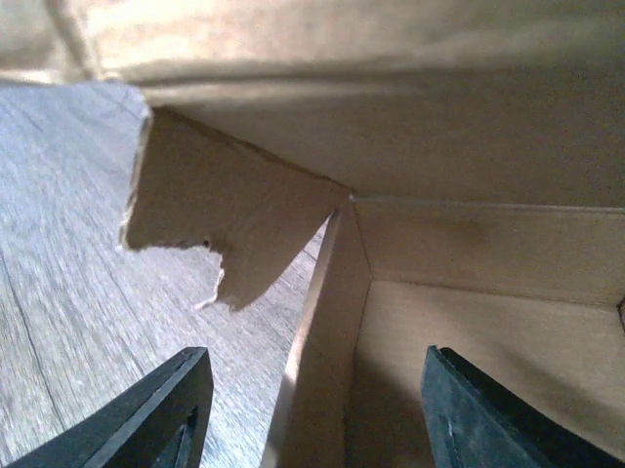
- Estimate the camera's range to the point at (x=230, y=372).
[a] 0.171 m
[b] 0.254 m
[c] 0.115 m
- a
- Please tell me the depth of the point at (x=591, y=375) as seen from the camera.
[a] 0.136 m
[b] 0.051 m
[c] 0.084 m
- a
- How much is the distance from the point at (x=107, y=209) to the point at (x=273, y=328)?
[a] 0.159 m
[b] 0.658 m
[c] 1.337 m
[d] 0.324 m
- a
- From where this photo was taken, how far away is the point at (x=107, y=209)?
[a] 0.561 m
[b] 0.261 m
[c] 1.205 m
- b
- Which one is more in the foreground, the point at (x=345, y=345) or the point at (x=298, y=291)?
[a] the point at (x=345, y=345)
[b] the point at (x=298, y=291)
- a
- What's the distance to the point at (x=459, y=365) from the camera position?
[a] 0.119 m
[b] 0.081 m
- b
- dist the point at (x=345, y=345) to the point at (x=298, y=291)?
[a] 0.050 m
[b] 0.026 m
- a
